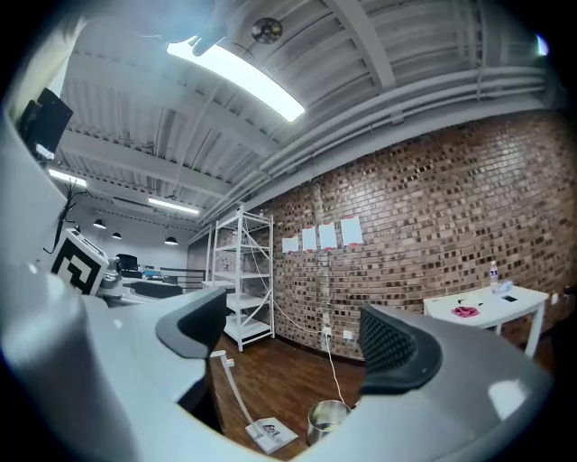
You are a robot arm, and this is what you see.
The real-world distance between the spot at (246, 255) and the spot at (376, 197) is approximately 245.7 centimeters.
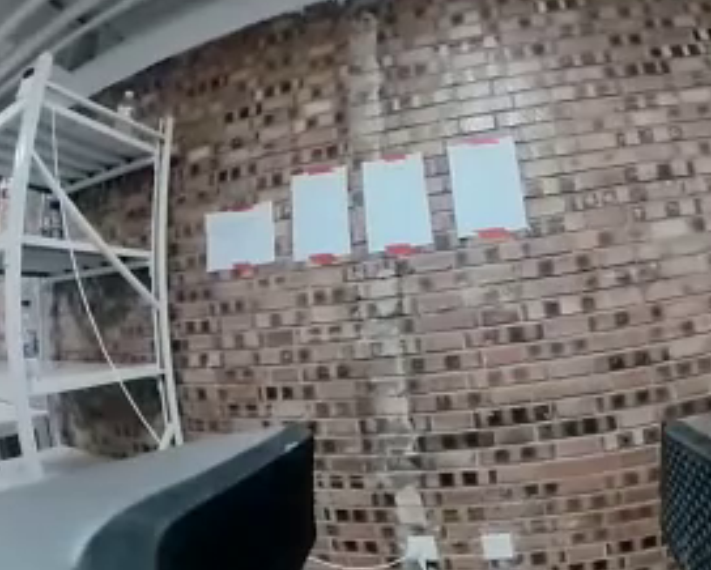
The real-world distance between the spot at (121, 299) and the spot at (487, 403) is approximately 155.9 centimeters.
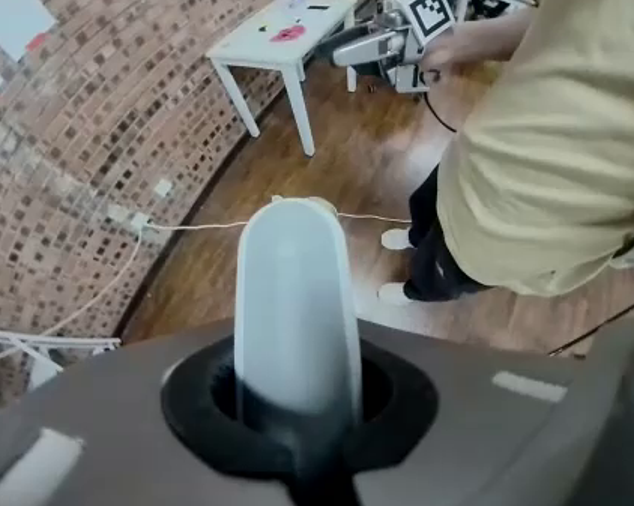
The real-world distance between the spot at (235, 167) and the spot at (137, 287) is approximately 112.3 centimeters.
